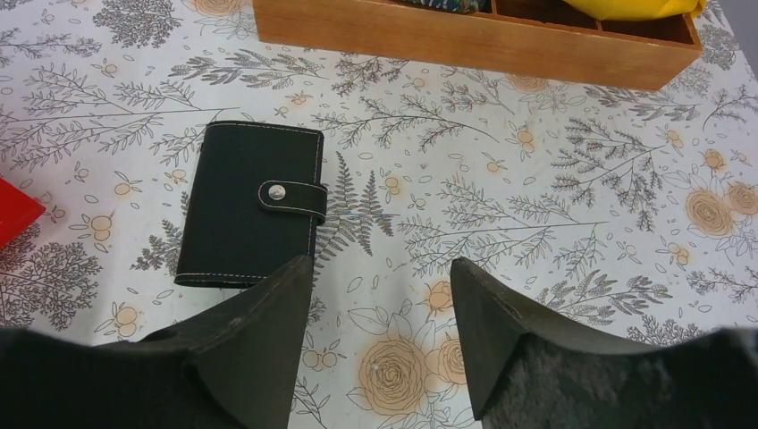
To reach the wooden tray near (530, 37), which way would the card holder near (256, 210) need to slide across the image, right or left?
Options: right | left
right
Going by the photo, to move the small red bin near (22, 209) to where the wooden tray near (530, 37) is, would you go right or left?
Options: right | left
right
Ignoring left and right, is the wooden tray near (530, 37) up or down from the small red bin near (22, 209) in the picture?
Options: down | up
up
